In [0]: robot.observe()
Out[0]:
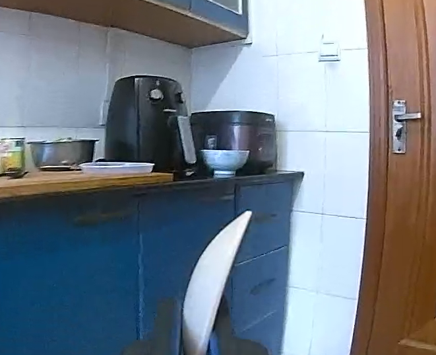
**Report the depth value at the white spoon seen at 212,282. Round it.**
Approx. 0.1m

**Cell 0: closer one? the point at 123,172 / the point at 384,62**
The point at 123,172

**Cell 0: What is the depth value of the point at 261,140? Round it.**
Approx. 1.4m

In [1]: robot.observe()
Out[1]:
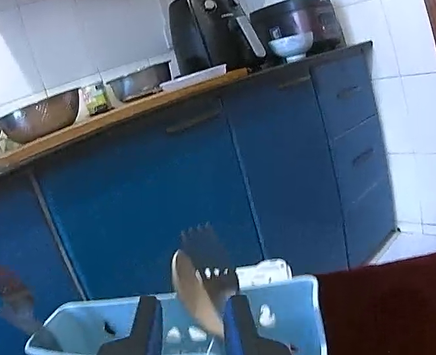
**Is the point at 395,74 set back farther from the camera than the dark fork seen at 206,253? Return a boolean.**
True

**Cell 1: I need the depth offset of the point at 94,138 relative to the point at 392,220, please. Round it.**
Approx. -0.8m

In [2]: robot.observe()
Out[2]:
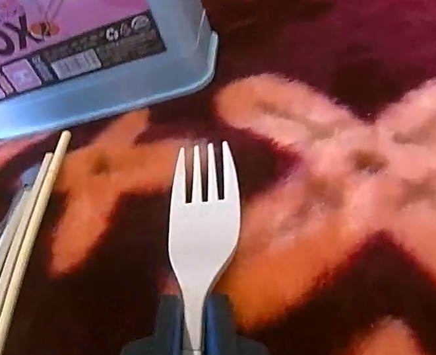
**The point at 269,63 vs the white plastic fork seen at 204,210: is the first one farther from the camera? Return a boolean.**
True

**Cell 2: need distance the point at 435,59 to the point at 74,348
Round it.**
Approx. 0.2m

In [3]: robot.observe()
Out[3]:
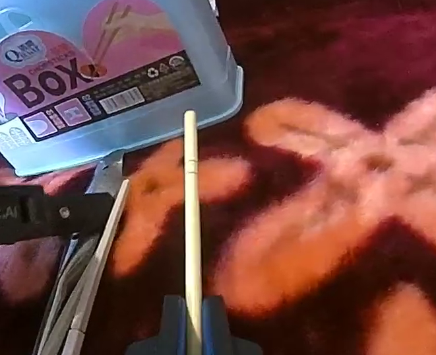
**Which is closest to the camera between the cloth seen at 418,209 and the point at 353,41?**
The cloth seen at 418,209

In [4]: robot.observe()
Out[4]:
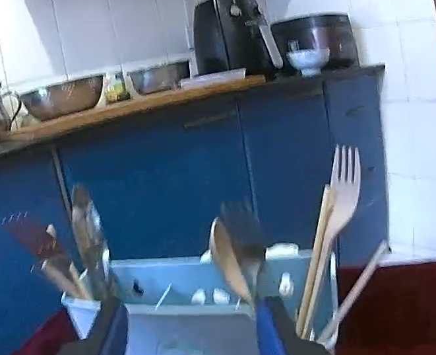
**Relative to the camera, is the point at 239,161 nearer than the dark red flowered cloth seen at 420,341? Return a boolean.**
False

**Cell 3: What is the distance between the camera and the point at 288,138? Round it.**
Approx. 0.2m

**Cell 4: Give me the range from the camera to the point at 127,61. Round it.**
Approx. 1.3m

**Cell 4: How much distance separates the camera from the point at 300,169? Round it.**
Approx. 1.2m

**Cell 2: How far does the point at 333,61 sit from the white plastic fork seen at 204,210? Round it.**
Approx. 0.1m

